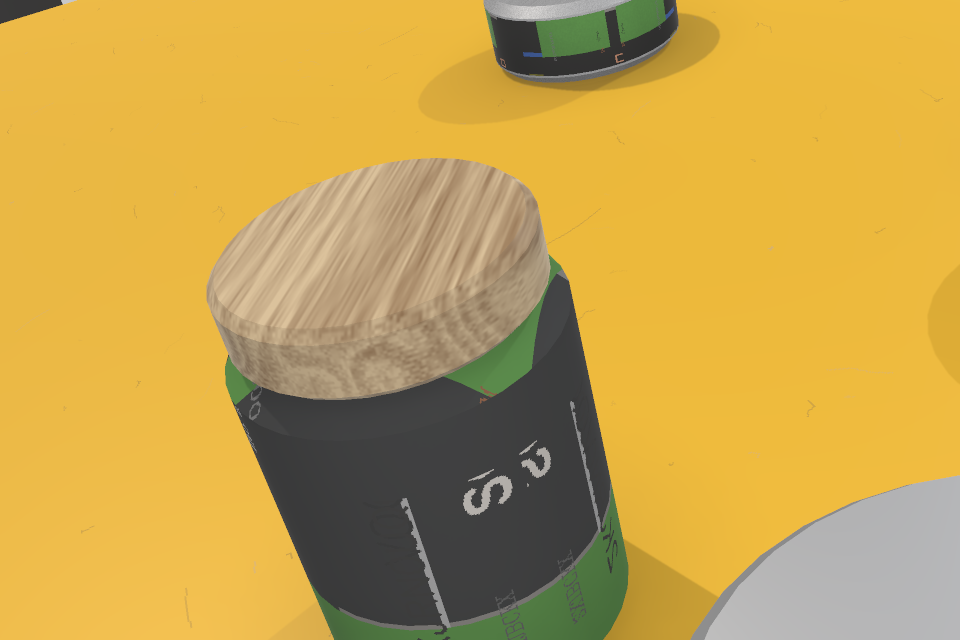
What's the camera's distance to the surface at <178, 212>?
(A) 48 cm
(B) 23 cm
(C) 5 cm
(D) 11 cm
A
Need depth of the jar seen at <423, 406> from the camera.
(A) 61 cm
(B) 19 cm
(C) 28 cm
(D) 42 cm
B
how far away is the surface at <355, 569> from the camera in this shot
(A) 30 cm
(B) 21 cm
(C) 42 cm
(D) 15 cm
B
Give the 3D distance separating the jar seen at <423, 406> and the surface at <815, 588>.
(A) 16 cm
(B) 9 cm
B
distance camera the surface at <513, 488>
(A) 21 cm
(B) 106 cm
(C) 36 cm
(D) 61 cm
A
